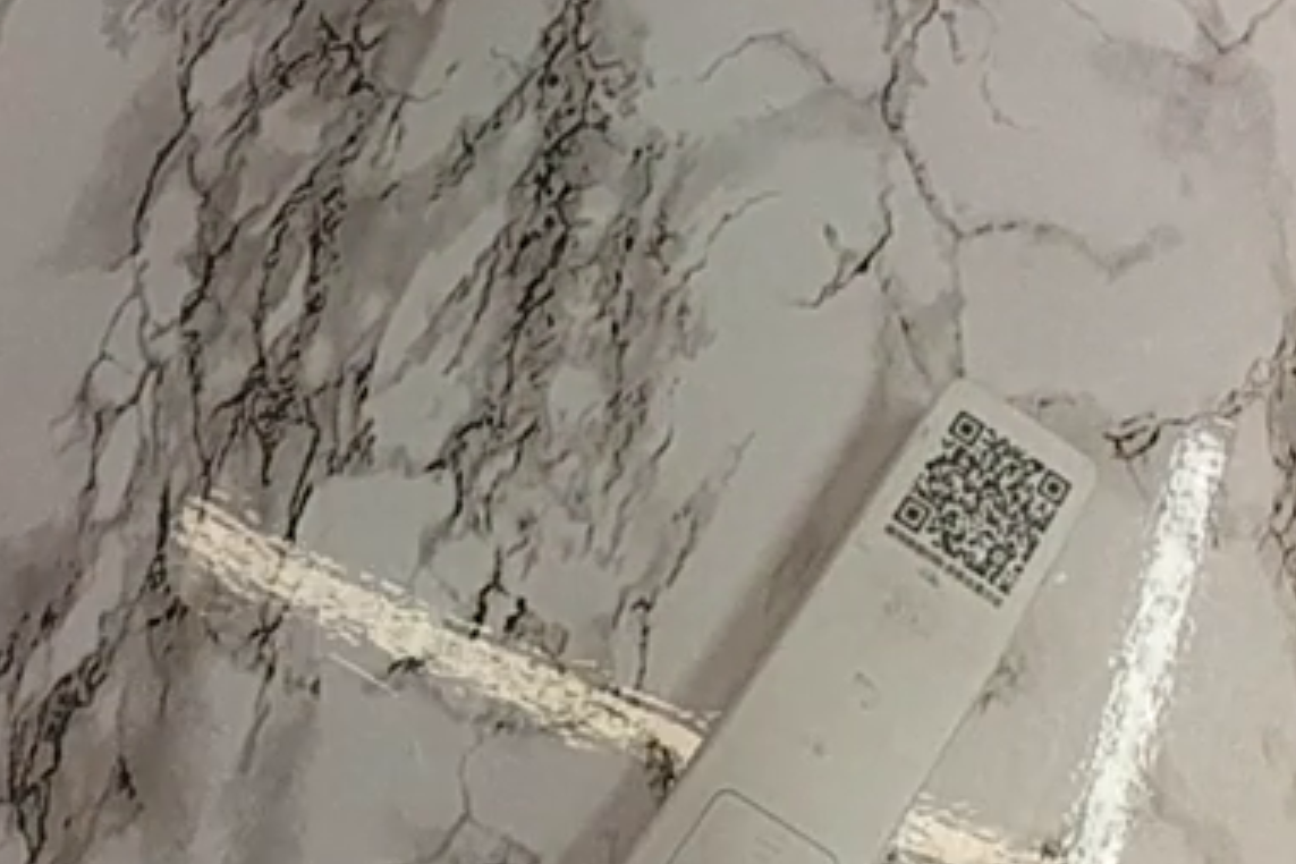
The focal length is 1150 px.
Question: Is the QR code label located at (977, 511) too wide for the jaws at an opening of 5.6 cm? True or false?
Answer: false

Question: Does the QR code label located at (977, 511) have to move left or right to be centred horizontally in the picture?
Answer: left

